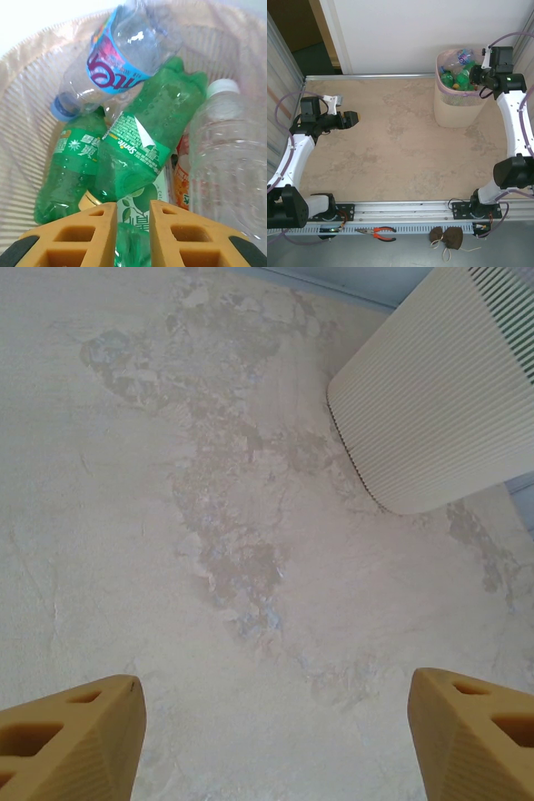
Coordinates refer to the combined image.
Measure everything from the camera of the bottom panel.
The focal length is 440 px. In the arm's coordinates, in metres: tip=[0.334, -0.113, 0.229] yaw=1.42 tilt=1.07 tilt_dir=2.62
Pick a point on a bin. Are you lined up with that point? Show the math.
Bin: pixel (452, 401)
Where the gripper would land, going straight down: (68, 737)
Gap right in the picture ≈ 0.248 m
Gap up in the picture ≈ 0.286 m
Picture right, in the arm's axes = (cos(yaw), sin(yaw)) = (cos(1.42), sin(1.42)) = (0.150, 0.989)
Picture up, in the arm's axes = (-sin(yaw), cos(yaw)) = (-0.989, 0.150)
Move = gap right * picture right + gap up * picture up = 0.248 * (0.150, 0.989) + 0.286 * (-0.989, 0.150) = (-0.246, 0.288) m
New position = tip + move = (0.334, -0.113) + (-0.246, 0.288) = (0.088, 0.175) m
Length of the move = sqrt((-0.246)^2 + 0.288^2) = 0.379 m
Lined up (within 0.02 m)? 0.379 >= 0.02, so no
